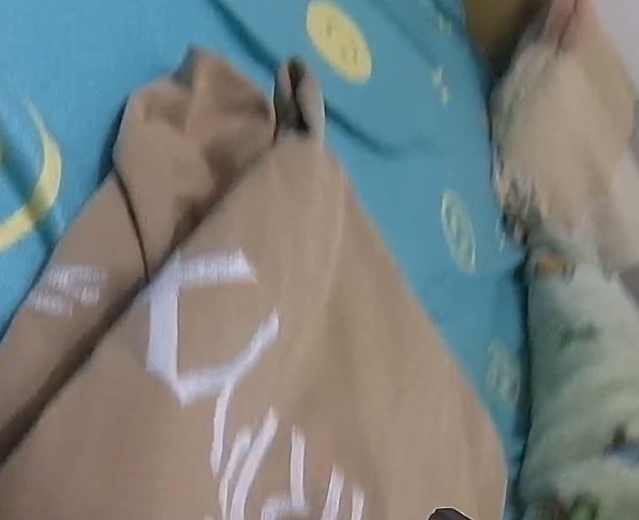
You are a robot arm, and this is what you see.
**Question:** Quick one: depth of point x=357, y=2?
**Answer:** 0.493m

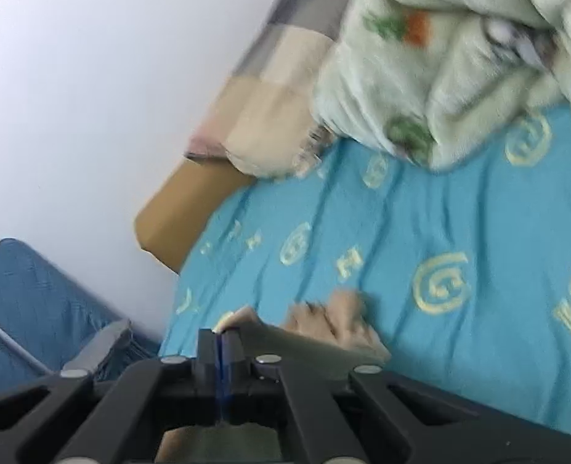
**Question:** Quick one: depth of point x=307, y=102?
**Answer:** 1.024m

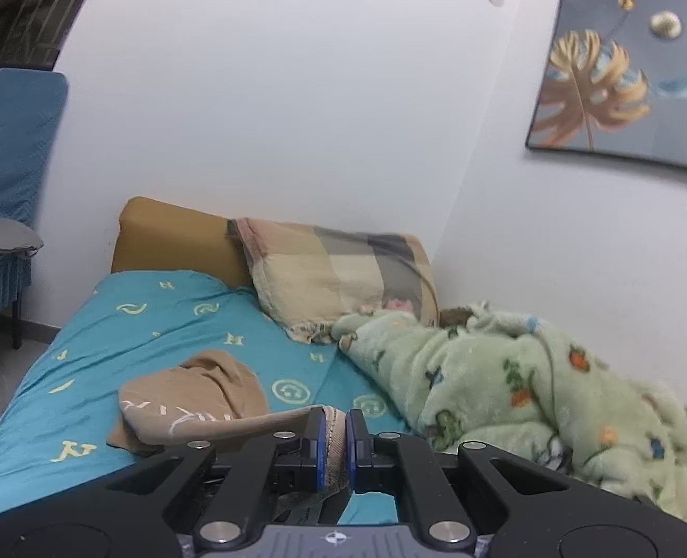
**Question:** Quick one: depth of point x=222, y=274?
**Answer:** 1.078m

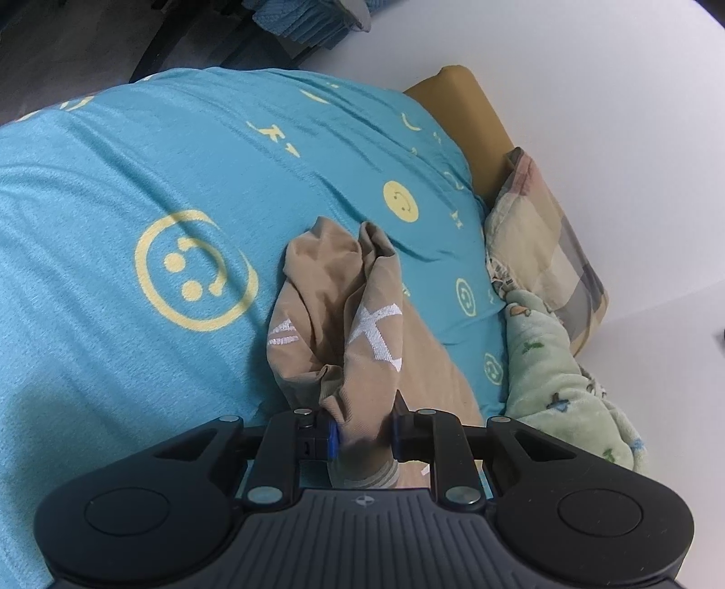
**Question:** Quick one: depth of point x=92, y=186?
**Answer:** 0.131m

